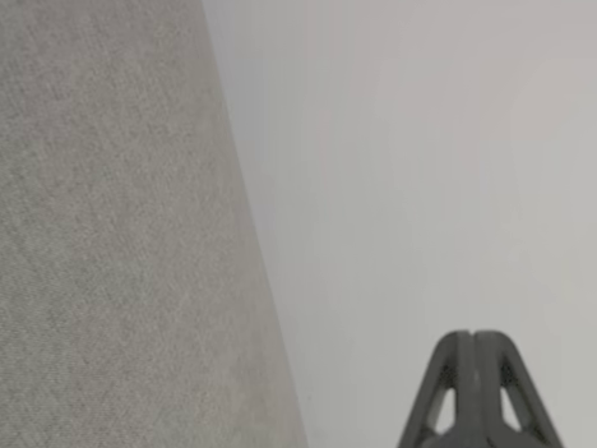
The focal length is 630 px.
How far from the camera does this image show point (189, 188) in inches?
13.04

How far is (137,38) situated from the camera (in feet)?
0.97

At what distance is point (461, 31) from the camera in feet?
1.75

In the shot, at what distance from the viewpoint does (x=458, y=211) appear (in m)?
0.61

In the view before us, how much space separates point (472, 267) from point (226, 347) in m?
0.35

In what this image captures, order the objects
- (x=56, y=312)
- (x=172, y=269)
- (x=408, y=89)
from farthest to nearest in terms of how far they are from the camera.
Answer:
1. (x=408, y=89)
2. (x=172, y=269)
3. (x=56, y=312)

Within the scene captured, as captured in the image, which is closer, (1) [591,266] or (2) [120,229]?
(2) [120,229]

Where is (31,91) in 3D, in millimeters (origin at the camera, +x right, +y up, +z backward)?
(-81, 41, -231)

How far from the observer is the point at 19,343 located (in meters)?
0.21

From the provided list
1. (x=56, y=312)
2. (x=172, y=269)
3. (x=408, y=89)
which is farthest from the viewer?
(x=408, y=89)

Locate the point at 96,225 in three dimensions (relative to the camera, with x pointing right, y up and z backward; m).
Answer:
(-0.070, -0.001, -0.255)

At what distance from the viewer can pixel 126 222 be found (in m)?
0.27

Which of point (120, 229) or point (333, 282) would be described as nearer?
point (120, 229)

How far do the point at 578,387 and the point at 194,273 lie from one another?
20.03 inches

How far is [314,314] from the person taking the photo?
0.71 m

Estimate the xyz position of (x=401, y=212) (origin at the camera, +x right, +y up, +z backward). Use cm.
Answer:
(10.2, 1.4, -62.7)

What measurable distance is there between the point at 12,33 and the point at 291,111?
0.39 metres

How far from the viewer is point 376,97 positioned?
1.907ft

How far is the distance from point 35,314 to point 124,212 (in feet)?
0.21

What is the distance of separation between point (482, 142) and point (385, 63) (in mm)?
111

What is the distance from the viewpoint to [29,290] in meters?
0.22

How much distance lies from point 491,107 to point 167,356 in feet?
1.26
